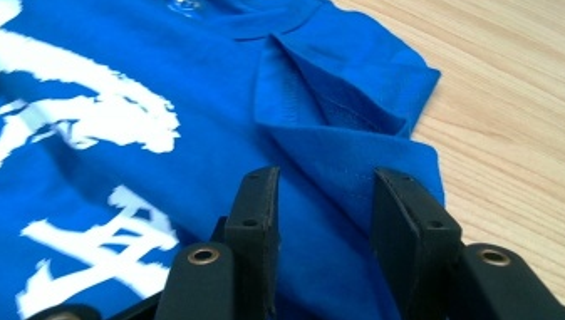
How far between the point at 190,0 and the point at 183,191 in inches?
5.40

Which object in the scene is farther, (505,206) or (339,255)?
(505,206)

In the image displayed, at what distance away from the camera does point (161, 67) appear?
0.469 ft

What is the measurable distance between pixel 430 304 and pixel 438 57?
0.578 ft

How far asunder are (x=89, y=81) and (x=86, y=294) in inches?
2.81

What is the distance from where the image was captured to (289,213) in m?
0.113

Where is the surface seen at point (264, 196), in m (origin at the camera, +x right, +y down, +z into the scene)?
(-0.004, 0.008, 0.082)

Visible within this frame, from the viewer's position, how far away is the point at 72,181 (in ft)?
0.361

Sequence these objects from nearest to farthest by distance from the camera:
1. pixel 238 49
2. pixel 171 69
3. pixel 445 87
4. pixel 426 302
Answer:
pixel 426 302 → pixel 171 69 → pixel 238 49 → pixel 445 87

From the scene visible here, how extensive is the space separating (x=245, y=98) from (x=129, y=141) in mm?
58

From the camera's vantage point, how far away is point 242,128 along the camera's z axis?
0.133m

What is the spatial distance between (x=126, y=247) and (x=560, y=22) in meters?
0.309

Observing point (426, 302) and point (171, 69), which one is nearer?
point (426, 302)

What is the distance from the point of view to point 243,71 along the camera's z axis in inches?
6.55

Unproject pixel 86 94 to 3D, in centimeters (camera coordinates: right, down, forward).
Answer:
(-6.4, -2.1, 12.2)

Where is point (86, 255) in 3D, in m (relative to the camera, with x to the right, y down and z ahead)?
(-0.063, 0.031, 0.117)

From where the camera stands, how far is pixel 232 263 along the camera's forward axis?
0.215 feet

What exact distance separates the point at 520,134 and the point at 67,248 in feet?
0.670

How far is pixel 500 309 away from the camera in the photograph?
0.052 m

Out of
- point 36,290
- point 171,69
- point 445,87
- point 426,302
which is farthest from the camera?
point 445,87

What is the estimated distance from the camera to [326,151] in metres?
0.111

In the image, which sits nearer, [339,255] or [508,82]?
[339,255]

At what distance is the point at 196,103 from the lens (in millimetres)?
134
